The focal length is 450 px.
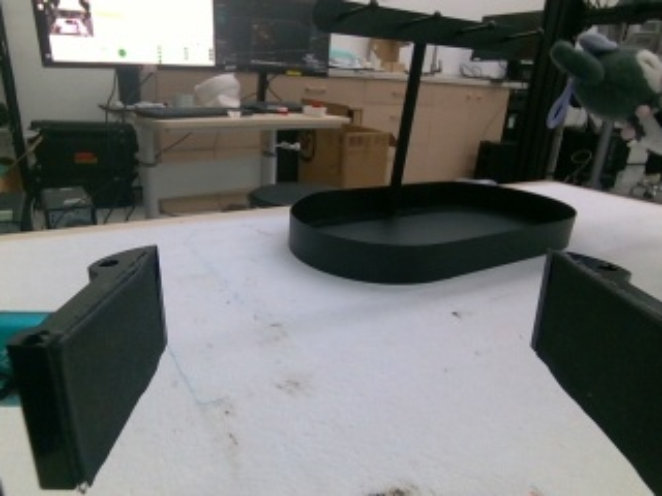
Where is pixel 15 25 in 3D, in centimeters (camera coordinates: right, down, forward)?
(-158.3, -111.7, 214.3)

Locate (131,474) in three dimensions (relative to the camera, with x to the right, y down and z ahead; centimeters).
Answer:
(-7.5, 8.5, 16.2)

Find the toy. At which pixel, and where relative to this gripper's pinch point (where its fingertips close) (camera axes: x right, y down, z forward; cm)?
(625, 83), offset (23.3, -14.0, 25.9)

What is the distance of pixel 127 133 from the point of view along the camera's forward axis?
2.036 m

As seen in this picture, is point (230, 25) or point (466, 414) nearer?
point (466, 414)

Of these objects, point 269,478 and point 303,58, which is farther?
point 303,58

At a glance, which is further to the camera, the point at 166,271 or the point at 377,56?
the point at 377,56

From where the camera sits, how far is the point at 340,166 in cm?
226.0

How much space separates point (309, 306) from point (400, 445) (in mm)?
134

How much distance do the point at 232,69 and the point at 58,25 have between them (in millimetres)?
616

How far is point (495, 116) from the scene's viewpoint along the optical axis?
307.2 centimetres

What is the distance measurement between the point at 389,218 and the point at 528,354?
280mm

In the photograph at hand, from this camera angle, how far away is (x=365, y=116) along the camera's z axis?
266.1 centimetres

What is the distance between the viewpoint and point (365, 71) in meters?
2.572

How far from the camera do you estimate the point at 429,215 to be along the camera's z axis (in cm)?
54.6

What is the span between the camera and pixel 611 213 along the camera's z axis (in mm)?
675

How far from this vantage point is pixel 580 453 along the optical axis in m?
0.196

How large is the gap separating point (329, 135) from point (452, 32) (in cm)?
185.3
